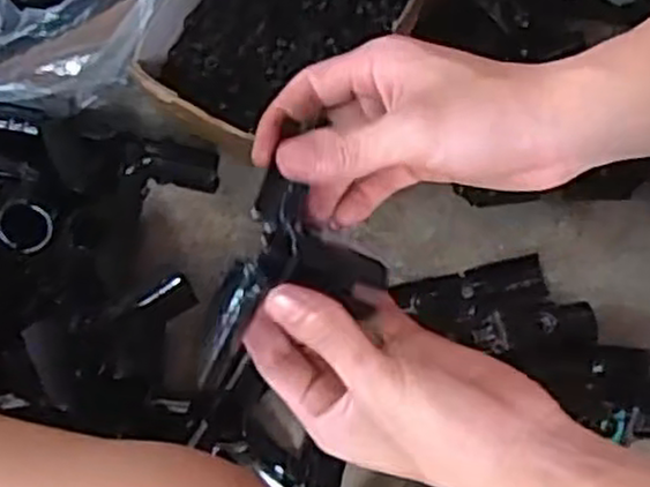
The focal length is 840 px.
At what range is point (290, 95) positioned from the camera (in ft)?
1.297

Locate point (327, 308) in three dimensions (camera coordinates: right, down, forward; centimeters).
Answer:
(0.1, 2.7, 35.8)

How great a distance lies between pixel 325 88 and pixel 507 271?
281mm

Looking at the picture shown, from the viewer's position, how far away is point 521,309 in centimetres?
60.4

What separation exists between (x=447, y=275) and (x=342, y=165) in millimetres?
287

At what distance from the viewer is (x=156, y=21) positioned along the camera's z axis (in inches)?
22.70

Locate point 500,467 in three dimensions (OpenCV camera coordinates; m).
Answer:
(0.071, 0.090, 0.343)

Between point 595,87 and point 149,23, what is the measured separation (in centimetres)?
33.9

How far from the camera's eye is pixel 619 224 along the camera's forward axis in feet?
2.048

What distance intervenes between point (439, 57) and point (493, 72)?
2.6cm

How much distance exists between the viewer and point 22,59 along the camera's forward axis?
561mm

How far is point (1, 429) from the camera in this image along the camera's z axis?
467mm

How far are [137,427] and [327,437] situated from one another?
0.237 meters

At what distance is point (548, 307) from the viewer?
23.72 inches

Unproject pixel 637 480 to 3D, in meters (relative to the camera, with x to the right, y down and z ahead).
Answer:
(0.126, 0.095, 0.338)

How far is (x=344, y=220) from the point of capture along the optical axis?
413 millimetres

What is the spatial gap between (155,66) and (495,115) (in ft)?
1.070

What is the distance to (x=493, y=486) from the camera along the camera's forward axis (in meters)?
0.342
